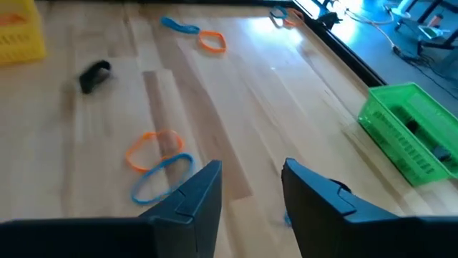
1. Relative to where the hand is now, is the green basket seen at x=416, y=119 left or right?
From the hand's current position, the green basket seen at x=416, y=119 is to the right.
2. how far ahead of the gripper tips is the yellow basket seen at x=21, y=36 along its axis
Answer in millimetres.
To be level with the yellow basket seen at x=21, y=36, the gripper must still advance 214 mm.
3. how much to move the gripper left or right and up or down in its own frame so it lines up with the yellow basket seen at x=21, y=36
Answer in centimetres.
The alignment correction needed for the yellow basket seen at x=21, y=36 in the tool frame is 27.7 cm to the left and 6.2 cm up.
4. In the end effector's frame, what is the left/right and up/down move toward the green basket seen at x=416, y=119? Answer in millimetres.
Aligning the claw with the green basket seen at x=416, y=119 in the tool frame takes 289 mm to the right and 63 mm down.
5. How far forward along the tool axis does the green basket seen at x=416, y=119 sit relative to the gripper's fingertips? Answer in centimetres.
Along the tool axis, the green basket seen at x=416, y=119 sits beyond the tool tip by 26.5 cm.
